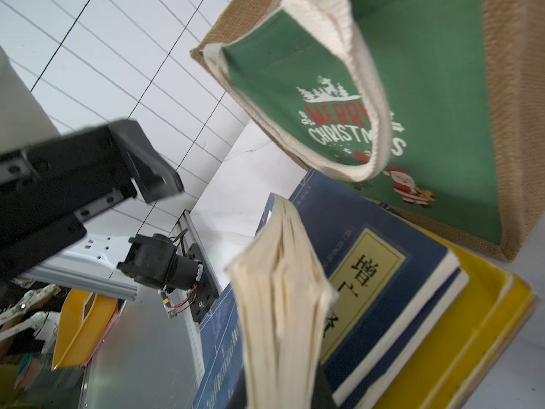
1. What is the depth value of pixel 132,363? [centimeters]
about 56.6 cm
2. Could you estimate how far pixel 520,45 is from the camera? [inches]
about 3.0 in
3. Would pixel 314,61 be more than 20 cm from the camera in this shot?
no
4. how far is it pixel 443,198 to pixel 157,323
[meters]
about 0.628 m
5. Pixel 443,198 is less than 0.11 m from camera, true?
no
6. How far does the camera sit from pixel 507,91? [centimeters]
about 9.1 cm
